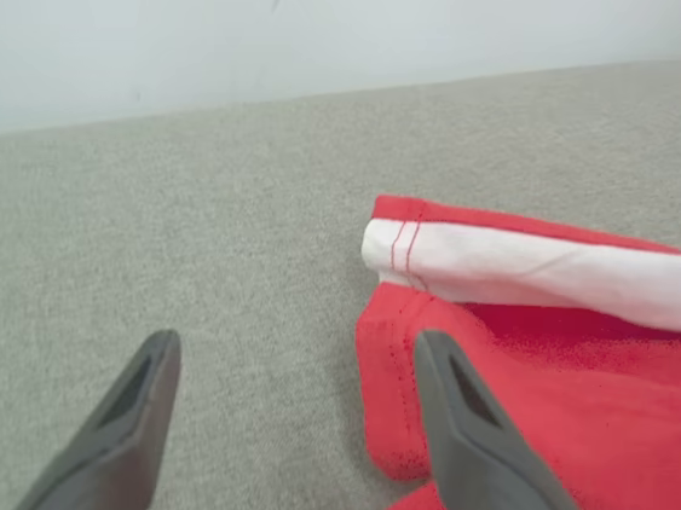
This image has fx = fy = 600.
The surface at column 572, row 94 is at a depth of 37.2 centimetres.
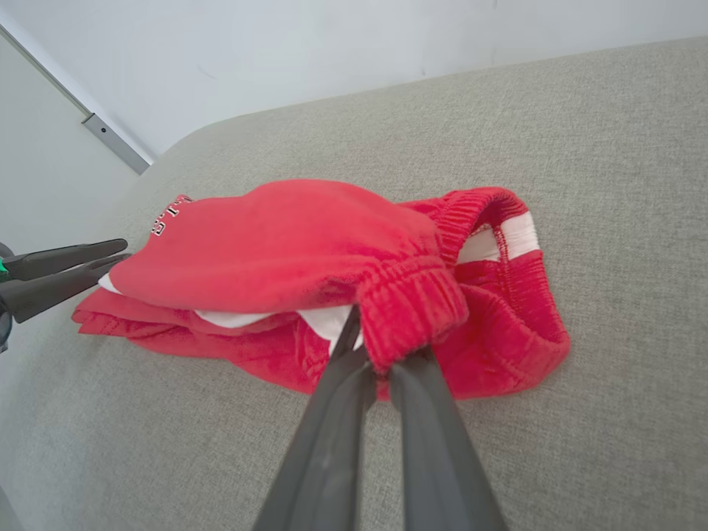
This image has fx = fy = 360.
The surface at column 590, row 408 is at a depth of 11.0 centimetres.
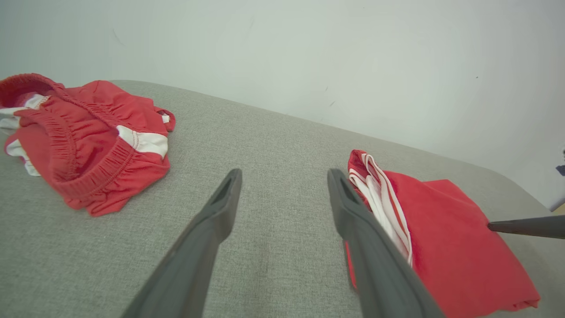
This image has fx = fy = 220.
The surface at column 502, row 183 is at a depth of 47.5 centimetres.
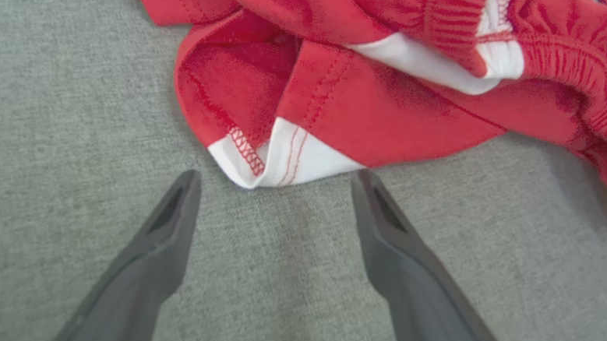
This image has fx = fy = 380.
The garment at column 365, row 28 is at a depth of 11.4 centimetres.
